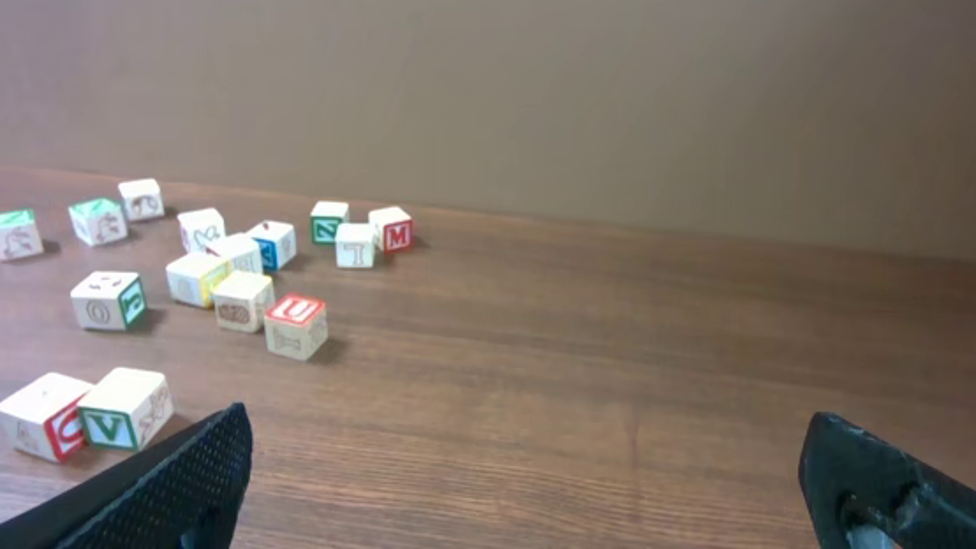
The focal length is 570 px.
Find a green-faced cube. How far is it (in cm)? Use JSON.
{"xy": [13, 233], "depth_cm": 46.2}
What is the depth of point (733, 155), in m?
0.601
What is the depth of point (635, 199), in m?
0.628
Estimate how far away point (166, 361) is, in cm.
37.5
